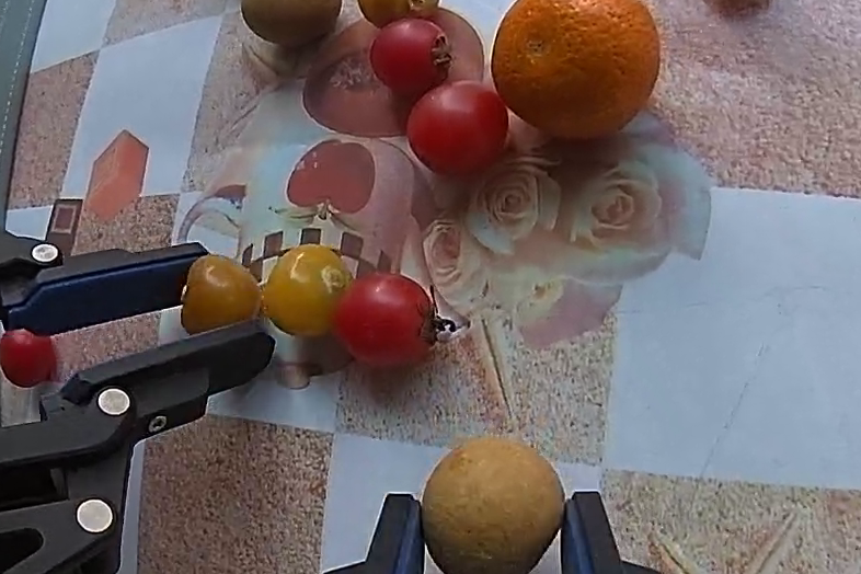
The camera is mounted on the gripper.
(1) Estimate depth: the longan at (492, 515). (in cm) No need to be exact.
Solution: 11 cm
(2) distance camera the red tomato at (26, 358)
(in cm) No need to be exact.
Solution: 18 cm
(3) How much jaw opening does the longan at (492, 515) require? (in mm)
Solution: 26 mm
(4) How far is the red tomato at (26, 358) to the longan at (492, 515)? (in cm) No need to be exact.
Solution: 17 cm
